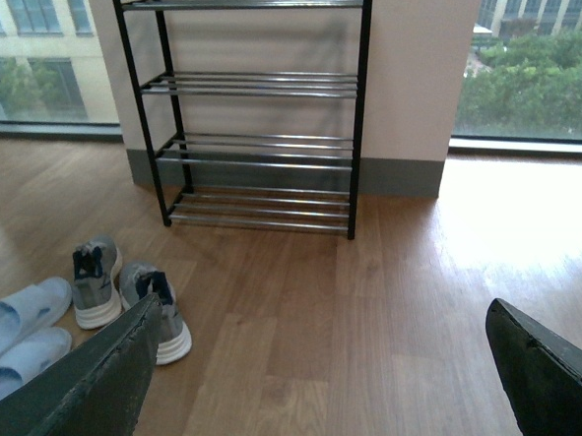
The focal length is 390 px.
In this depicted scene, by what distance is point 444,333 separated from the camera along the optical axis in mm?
729

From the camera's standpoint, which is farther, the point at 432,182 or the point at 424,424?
the point at 432,182

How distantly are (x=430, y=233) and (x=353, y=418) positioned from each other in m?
0.552

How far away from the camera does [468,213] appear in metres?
1.083

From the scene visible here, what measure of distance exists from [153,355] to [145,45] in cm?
109.2

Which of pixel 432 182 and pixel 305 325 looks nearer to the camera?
pixel 305 325

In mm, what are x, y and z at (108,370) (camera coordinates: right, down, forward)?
(-35, 29, 74)

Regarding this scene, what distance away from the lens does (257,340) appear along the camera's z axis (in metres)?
0.722

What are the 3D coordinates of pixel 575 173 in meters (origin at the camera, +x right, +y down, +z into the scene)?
(0.933, -0.146, 1.271)

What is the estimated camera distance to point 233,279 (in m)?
0.860

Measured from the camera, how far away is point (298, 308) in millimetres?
786

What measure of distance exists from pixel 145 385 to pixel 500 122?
156.1 centimetres

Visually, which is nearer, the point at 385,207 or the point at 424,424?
the point at 424,424

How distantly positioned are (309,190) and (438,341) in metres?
0.611

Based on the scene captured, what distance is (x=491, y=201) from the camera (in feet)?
3.715

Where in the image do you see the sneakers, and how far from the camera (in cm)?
[97, 283], 74.9 cm

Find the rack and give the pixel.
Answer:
(254, 108)

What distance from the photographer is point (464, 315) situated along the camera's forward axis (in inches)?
30.07

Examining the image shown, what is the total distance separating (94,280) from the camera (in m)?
0.749
